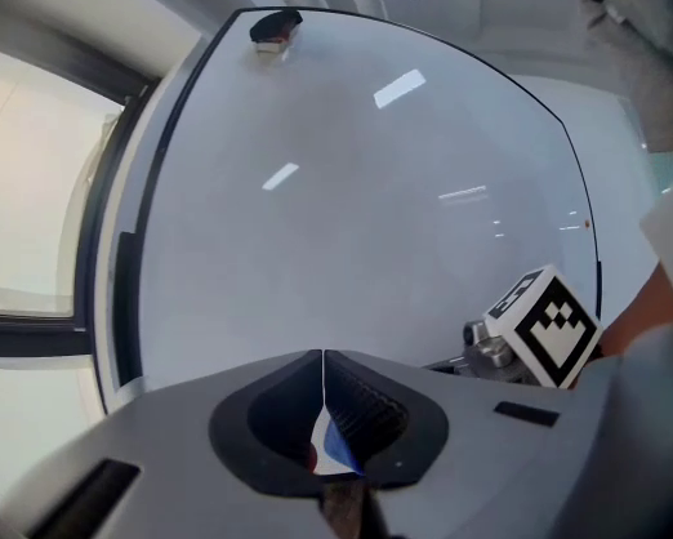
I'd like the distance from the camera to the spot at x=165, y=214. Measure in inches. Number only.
7.2
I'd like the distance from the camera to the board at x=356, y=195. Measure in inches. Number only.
8.5
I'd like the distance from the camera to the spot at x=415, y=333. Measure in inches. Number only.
8.6
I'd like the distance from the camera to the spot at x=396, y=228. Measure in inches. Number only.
8.7
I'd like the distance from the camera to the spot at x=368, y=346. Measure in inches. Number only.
8.3
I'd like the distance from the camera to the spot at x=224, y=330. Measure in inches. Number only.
7.4
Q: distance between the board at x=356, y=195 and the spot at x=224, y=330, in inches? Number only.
8.3
